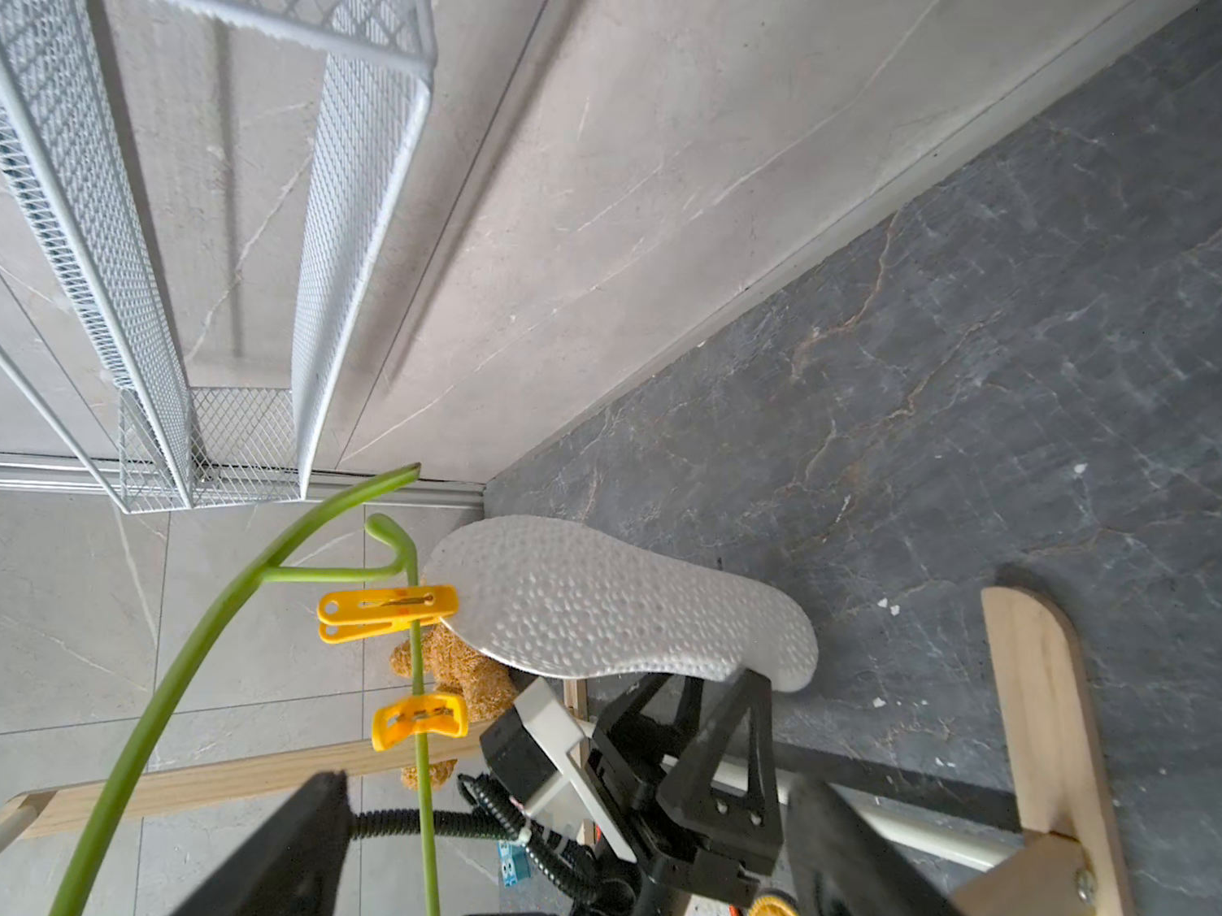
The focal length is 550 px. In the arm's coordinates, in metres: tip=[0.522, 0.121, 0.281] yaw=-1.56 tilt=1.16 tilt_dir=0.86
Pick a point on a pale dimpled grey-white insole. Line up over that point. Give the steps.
Pale dimpled grey-white insole: at (578, 604)
Spot straight below the gripper: (1132, 689)
Gap right in the image ≈ -0.113 m
Gap up in the image ≈ 0.030 m
Image right, in the arm's axes = (cos(yaw), sin(yaw)) = (cos(-1.56), sin(-1.56)) = (0.011, -1.000)
Image up, in the arm's axes = (-sin(yaw), cos(yaw)) = (1.000, 0.011)
Move = gap right × image right + gap up × image up = -0.113 × (0.011, -1.000) + 0.030 × (1.000, 0.011) = (0.029, 0.113) m
Target = tip + move = (0.522, 0.121) + (0.029, 0.113) = (0.551, 0.234) m
Distance to move = √(0.029² + 0.113²) = 0.117 m
Lined up before the move (within 0.02 m)? 0.117 ≥ 0.02, so no
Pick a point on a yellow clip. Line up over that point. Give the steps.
Yellow clip: at (371, 611)
Spot straight below the gripper: (1132, 689)
Gap right in the image ≈ -0.100 m
Gap up in the image ≈ 0.028 m
Image right, in the arm's axes = (cos(yaw), sin(yaw)) = (cos(-1.56), sin(-1.56)) = (0.011, -1.000)
Image up, in the arm's axes = (-sin(yaw), cos(yaw)) = (1.000, 0.011)
Move = gap right × image right + gap up × image up = -0.100 × (0.011, -1.000) + 0.028 × (1.000, 0.011) = (0.027, 0.100) m
Target = tip + move = (0.522, 0.121) + (0.027, 0.100) = (0.549, 0.221) m
Distance to move = √(0.027² + 0.100²) = 0.104 m
Lined up before the move (within 0.02 m)? 0.104 ≥ 0.02, so no
